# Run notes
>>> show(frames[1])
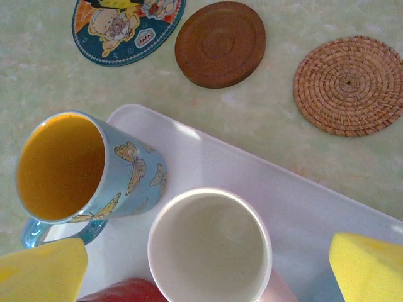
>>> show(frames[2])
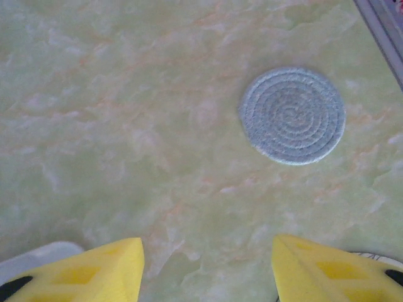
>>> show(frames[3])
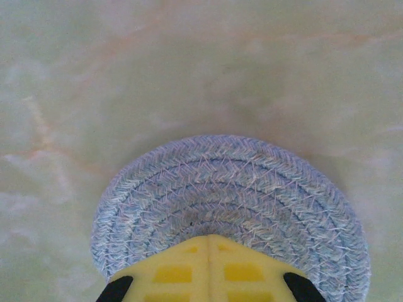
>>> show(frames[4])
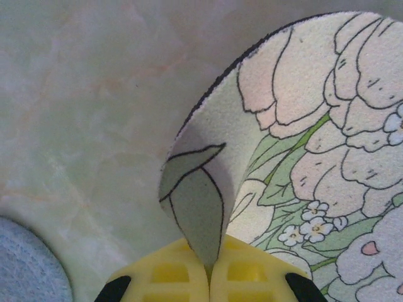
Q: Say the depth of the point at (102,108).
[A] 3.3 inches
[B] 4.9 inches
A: B
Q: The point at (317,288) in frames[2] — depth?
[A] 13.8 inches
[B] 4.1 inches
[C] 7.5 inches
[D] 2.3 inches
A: D
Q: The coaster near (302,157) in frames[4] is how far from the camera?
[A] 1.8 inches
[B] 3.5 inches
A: B
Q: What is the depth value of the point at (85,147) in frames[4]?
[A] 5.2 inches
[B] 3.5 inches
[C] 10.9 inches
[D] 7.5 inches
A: A
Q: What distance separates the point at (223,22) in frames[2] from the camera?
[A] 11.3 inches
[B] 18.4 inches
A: A
